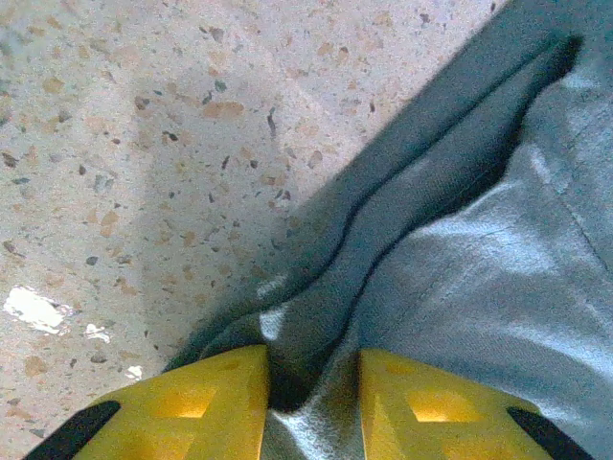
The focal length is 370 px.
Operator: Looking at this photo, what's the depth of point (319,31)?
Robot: 3.1 inches
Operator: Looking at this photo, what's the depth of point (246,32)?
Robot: 2.9 inches
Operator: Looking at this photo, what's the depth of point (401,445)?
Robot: 2.1 inches
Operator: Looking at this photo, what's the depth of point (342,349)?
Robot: 3.5 inches
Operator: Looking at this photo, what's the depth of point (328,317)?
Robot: 3.5 inches
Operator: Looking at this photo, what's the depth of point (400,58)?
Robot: 3.3 inches
